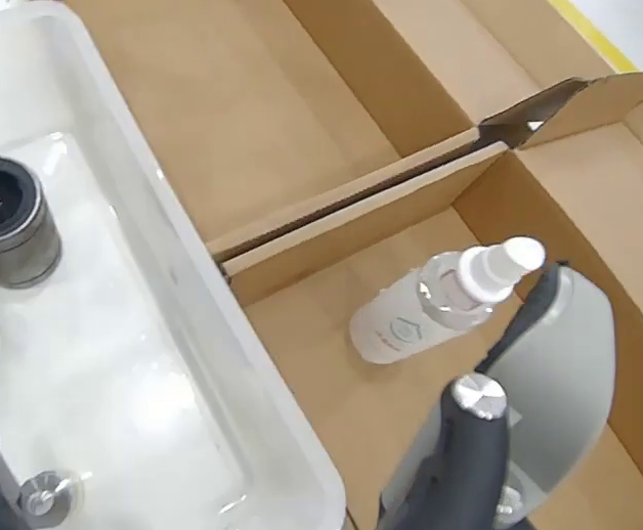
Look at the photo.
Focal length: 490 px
Measure how far the surface at (623,522) and the surface at (443,14) are from each other.
[1] 9.5 cm [2] 40.9 cm [3] 19.8 cm [4] 4.6 cm
[2]
Measure how far the surface at (29,177) and the surface at (543,132) are from each other.
[1] 31.0 cm [2] 20.0 cm
[1]
Measure how far the surface at (508,392) and the surface at (91,139) are from each other.
[1] 18.8 cm [2] 28.8 cm
[2]
So how far away from us is the surface at (443,14) in this picture?
[1] 97.1 cm [2] 44.9 cm [3] 66.1 cm [4] 142.8 cm
[2]
